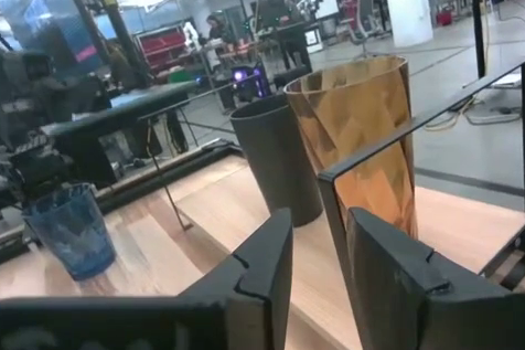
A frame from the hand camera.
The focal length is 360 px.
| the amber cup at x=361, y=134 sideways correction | right by 0.040 m |
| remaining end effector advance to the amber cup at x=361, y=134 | 0.131 m |
